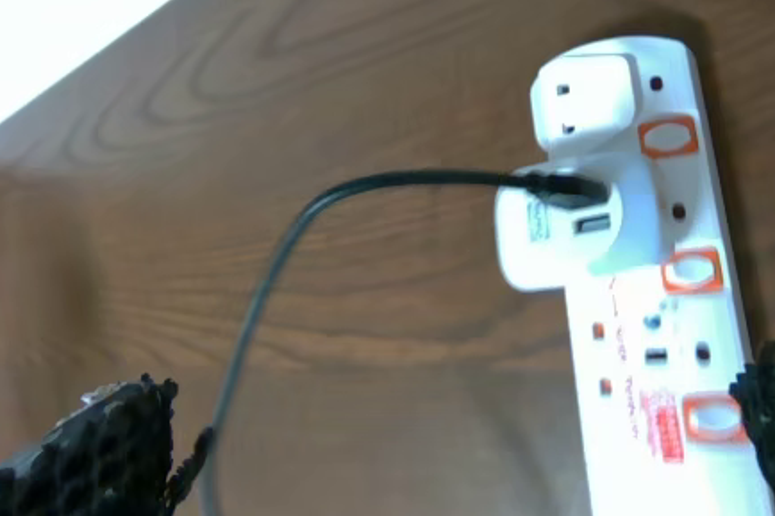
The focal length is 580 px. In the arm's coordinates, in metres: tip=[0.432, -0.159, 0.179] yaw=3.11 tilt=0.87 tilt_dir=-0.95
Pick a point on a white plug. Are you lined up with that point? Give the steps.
White plug: pixel (586, 91)
Going straight down, the gripper lands at: (679, 368)
Gap right in the image ≈ -0.027 m
Gap up in the image ≈ 0.114 m
Image right, in the arm's axes = (cos(yaw), sin(yaw)) = (cos(3.11), sin(3.11)) = (-1.000, 0.032)
Image up, in the arm's axes = (-sin(yaw), cos(yaw)) = (-0.032, -1.000)
Move = gap right × image right + gap up × image up = -0.027 × (-1.000, 0.032) + 0.114 × (-0.032, -1.000) = (0.023, -0.115) m
Goal = tip + move = (0.432, -0.159) + (0.023, -0.115) = (0.455, -0.274) m
Length of the move = √(0.023² + (-0.115)²) = 0.117 m
Lined up (within 0.02 m)? 0.117 ≥ 0.02, so no
